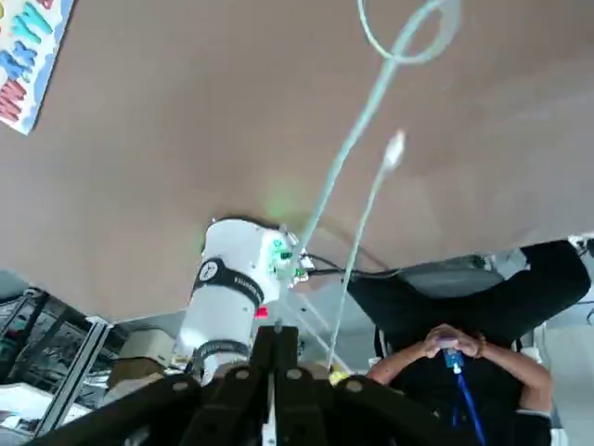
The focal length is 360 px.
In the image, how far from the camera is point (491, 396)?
1128 millimetres

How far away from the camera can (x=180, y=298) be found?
3.042 ft

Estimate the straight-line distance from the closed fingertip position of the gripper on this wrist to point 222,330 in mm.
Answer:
413

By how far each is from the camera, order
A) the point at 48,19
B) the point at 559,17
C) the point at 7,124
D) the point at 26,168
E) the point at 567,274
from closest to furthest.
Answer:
the point at 559,17 < the point at 48,19 < the point at 7,124 < the point at 26,168 < the point at 567,274

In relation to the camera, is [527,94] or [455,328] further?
[455,328]

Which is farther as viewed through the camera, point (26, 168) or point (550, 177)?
point (26, 168)

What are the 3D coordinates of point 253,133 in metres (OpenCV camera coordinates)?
(-0.067, -0.143, 0.542)

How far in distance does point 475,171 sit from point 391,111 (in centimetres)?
16.9

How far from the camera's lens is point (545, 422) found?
3.505 ft

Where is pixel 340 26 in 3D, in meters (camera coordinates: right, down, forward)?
(0.049, -0.238, 0.422)

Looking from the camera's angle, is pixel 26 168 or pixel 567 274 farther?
pixel 567 274

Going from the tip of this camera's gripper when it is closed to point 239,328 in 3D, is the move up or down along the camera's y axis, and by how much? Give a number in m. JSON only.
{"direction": "down", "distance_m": 0.106}

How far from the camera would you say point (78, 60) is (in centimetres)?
48.8

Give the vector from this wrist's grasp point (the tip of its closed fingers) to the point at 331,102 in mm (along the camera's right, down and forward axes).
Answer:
(54, -223, 337)

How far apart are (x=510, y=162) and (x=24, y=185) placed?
33.42 inches

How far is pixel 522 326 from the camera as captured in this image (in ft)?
3.88

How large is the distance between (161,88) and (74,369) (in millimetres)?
862

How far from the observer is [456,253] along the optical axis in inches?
26.98

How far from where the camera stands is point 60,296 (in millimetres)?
996

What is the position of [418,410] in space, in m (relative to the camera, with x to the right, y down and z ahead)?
(0.031, 0.047, 0.092)

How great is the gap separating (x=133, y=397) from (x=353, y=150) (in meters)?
0.49

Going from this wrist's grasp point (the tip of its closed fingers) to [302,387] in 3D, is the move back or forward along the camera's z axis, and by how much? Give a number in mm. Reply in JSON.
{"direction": "back", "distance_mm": 55}

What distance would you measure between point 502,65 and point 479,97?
4.3cm

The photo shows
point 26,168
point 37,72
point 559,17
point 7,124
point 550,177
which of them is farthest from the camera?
point 26,168

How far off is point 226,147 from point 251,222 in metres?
0.17

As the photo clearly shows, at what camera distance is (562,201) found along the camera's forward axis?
0.57 meters

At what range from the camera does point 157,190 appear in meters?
0.65
